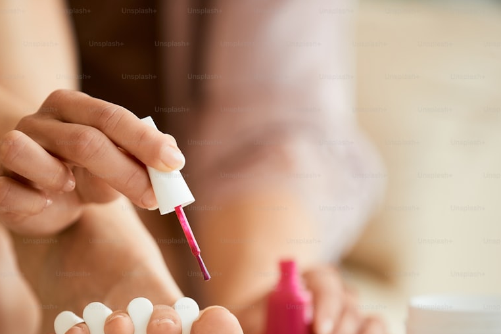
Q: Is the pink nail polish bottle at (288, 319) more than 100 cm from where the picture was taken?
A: No
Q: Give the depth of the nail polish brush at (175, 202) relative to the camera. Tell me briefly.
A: 41 cm.
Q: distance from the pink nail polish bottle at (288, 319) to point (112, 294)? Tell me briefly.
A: Roughly 11 cm in a straight line.
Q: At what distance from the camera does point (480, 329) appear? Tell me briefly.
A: I'd say 47 cm.
